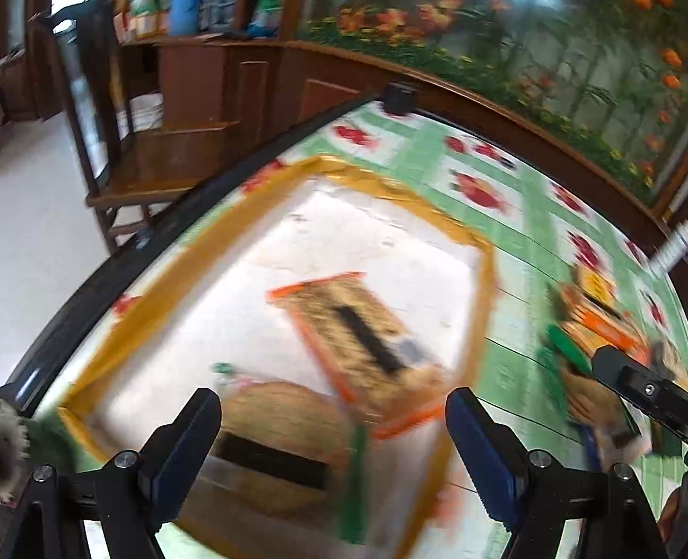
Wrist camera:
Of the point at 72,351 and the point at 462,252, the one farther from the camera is the point at 462,252.
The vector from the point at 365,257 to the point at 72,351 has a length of 9 inches.
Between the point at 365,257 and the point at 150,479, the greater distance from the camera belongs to the point at 365,257.
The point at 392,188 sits 11 inches from the camera.
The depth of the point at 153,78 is 54 inches.
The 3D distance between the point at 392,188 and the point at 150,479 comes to 11 inches.
